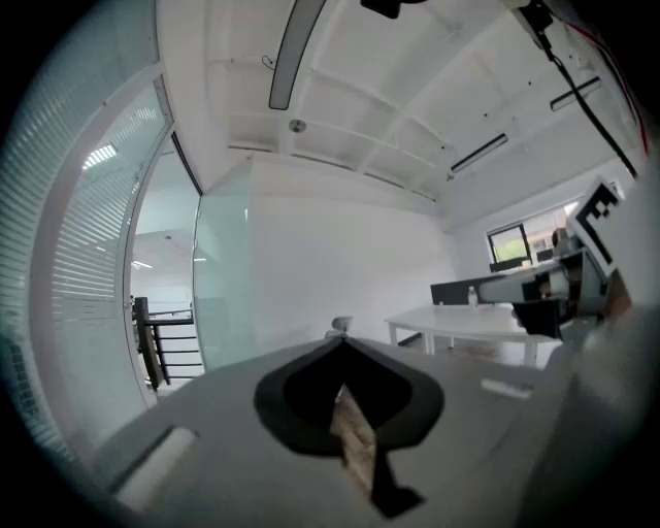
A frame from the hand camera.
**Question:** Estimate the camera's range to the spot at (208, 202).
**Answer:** It's roughly 120.0 centimetres from the lens.

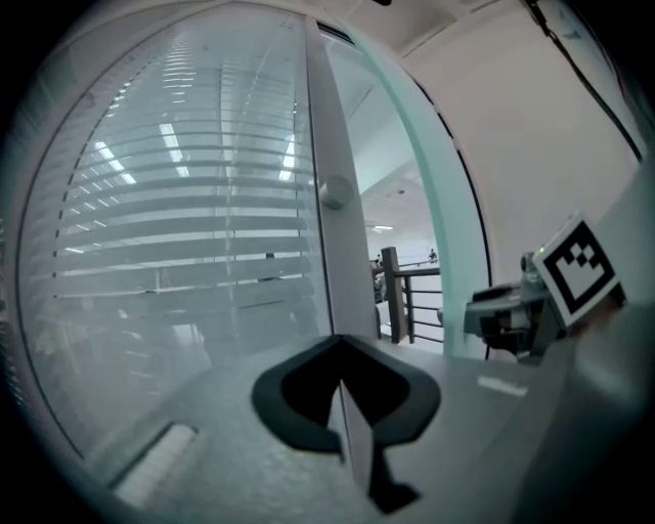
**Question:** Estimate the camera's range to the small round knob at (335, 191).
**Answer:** It's roughly 12.4 centimetres from the lens.

